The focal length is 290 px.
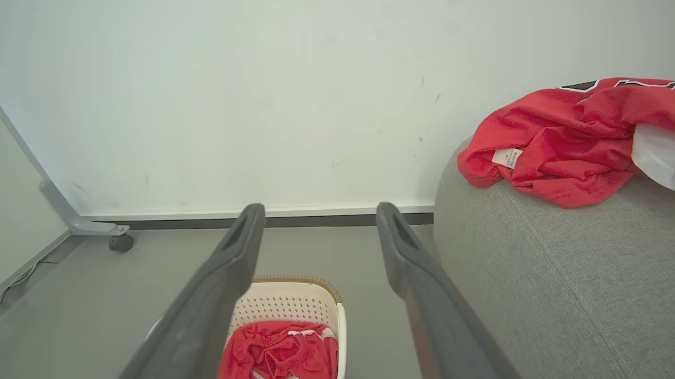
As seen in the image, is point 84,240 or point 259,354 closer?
point 259,354

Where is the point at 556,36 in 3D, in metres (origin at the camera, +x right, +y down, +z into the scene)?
(0.396, -0.277, 0.513)

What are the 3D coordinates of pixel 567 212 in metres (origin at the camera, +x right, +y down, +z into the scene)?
(0.235, 0.023, 0.285)

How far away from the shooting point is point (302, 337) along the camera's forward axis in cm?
47.4

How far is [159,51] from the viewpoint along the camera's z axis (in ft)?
1.999

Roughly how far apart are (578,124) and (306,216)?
615mm

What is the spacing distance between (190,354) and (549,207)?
0.354 metres

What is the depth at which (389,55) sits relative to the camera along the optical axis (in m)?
0.565

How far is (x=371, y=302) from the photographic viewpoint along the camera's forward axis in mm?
597

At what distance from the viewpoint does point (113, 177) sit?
811 millimetres

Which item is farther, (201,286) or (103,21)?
(103,21)

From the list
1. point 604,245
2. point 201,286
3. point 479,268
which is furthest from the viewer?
point 479,268

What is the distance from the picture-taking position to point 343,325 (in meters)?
0.403

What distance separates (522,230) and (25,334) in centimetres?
106.6

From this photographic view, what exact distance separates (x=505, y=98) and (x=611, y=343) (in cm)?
50.5

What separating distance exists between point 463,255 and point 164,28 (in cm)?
71.3

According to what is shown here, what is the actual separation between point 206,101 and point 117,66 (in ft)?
0.713

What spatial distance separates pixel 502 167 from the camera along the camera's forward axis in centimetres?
35.9

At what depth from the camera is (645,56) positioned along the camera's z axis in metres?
0.507

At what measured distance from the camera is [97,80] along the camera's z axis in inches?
25.92

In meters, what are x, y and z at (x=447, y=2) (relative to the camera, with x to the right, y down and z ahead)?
(0.194, -0.330, 0.509)

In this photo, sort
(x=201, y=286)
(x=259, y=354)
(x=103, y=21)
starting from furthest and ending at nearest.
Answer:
(x=103, y=21)
(x=259, y=354)
(x=201, y=286)

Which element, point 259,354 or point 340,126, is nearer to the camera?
point 259,354
